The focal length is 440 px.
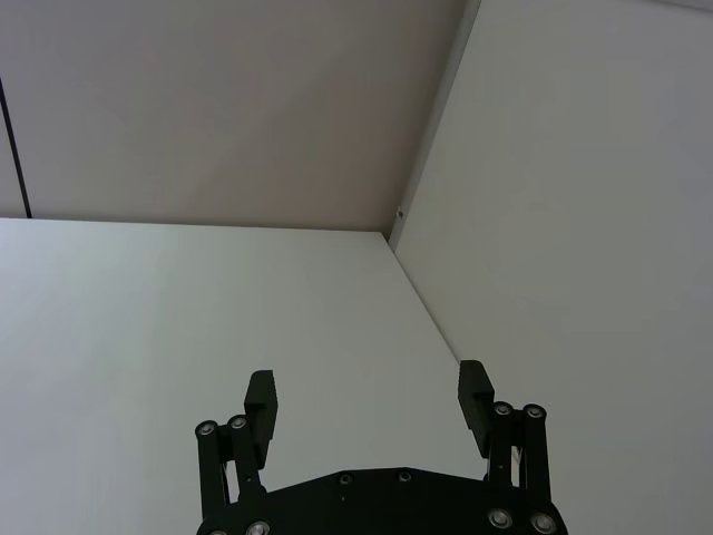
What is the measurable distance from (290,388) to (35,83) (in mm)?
361

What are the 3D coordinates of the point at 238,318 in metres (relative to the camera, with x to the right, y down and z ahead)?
(-0.112, 0.049, 0.426)

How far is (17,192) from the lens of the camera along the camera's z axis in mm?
451

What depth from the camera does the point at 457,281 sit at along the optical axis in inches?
17.92

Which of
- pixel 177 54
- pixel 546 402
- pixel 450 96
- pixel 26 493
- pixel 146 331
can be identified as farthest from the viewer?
pixel 450 96

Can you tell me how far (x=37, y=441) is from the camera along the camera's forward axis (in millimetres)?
294

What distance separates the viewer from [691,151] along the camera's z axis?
0.245m

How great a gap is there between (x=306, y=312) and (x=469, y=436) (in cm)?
19.4

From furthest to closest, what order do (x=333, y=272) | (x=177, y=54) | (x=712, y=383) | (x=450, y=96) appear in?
(x=333, y=272) > (x=450, y=96) > (x=177, y=54) > (x=712, y=383)

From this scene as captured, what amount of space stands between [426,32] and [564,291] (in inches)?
12.04

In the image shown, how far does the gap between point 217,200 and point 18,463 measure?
0.319 m

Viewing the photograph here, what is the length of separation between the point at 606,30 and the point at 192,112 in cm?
37.1

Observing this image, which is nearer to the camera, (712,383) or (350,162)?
(712,383)

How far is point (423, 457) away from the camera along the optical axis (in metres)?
0.354

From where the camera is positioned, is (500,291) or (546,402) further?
(500,291)

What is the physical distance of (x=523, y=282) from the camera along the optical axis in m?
0.370

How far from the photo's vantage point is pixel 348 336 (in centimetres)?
44.2

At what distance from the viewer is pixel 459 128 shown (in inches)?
17.49

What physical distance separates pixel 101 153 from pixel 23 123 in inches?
2.66

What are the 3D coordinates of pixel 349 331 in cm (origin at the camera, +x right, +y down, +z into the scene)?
(-0.5, 6.5, 44.6)

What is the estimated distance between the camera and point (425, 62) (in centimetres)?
47.8

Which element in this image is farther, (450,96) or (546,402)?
(450,96)

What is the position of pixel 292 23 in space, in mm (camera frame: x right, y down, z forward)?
(-60, -236, 422)
